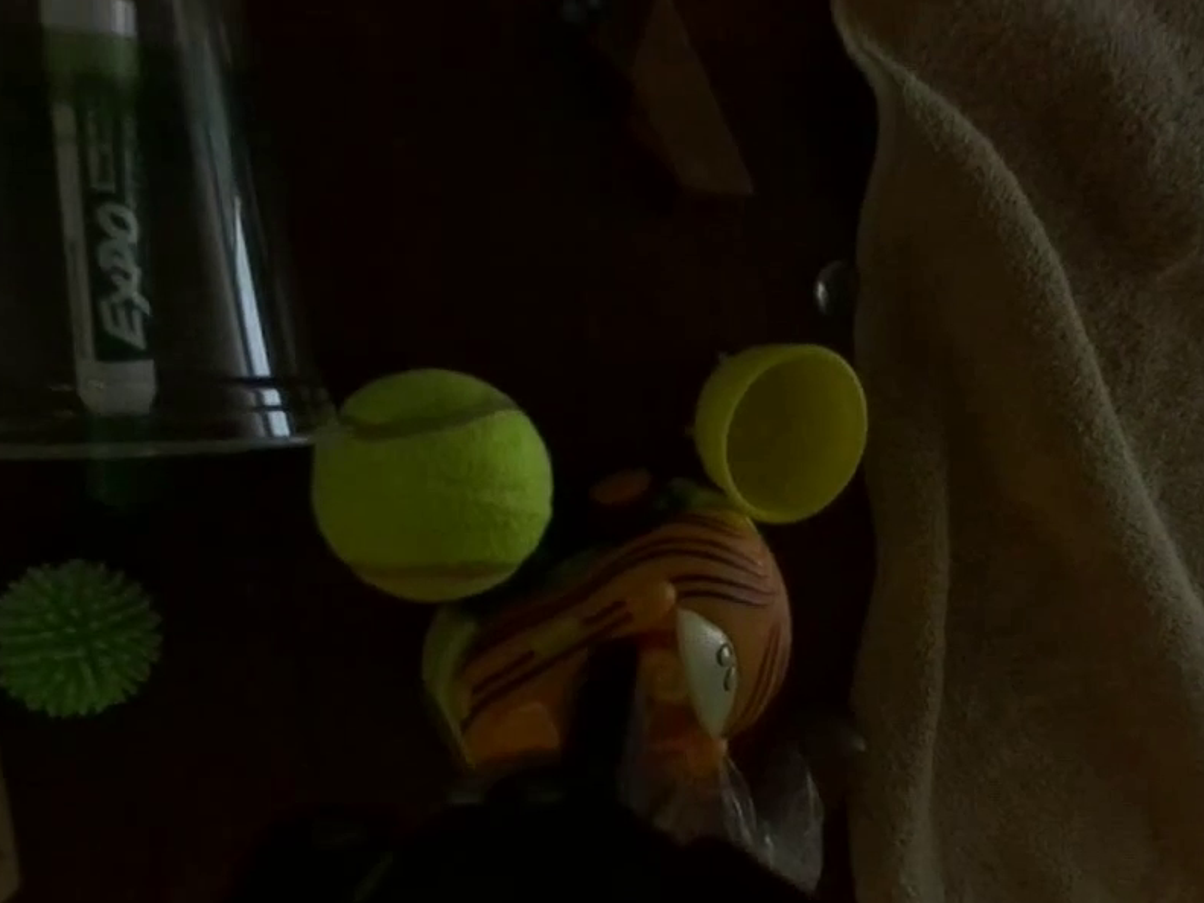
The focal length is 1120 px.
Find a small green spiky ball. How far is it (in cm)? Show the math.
Location: (73, 623)
Opposite edges: (67, 563), (82, 714)
Span in the image = √((82 − 67)² + (714 − 563)²) = 152 px
Physical span ≈ 4.3 cm
Depth = focal length × physical span / span in the image = 1120 × 4.3 / 152 = 31.7 cm
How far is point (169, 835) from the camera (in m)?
0.334
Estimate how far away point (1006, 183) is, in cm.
38.1
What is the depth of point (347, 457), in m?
0.285
